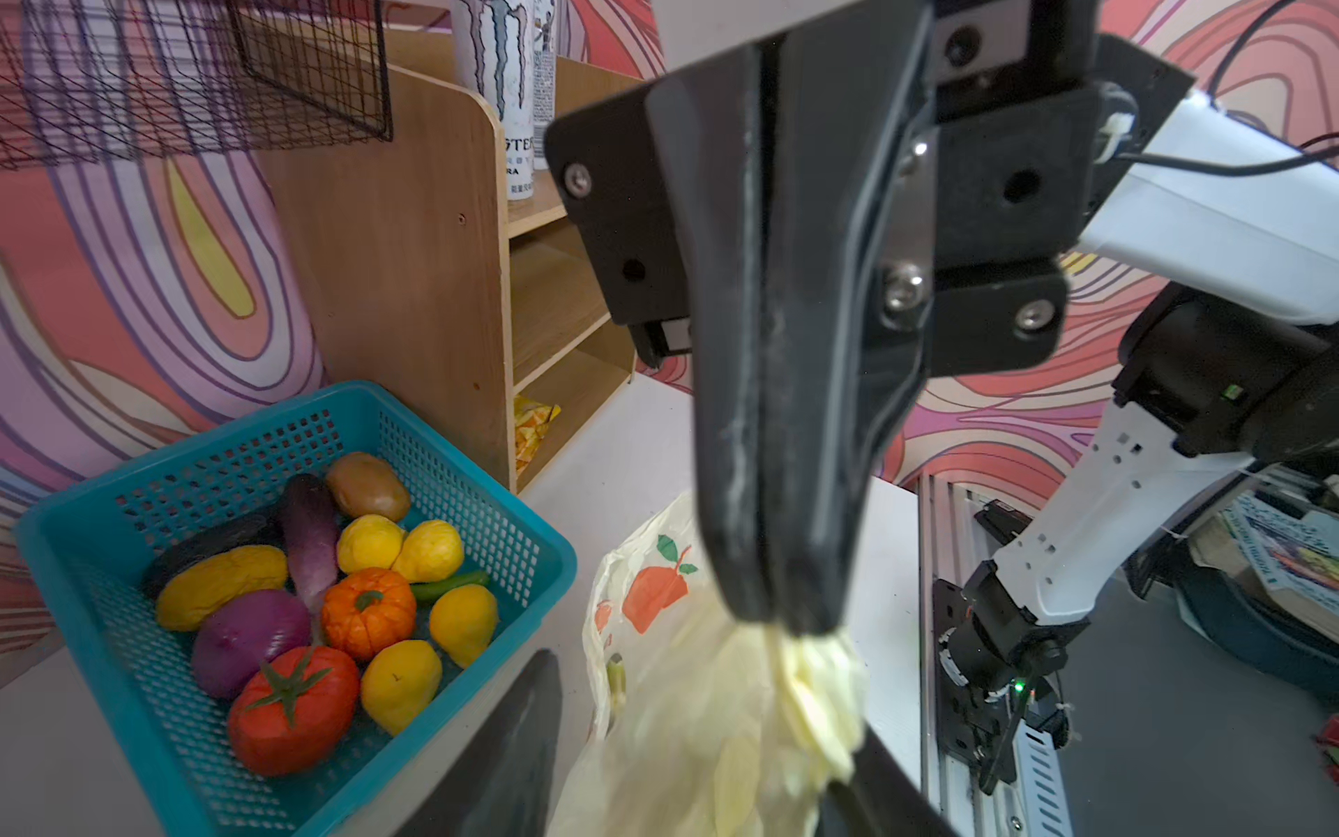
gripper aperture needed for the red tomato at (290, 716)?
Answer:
2.9 inches.
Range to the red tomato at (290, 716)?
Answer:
12.8 inches.
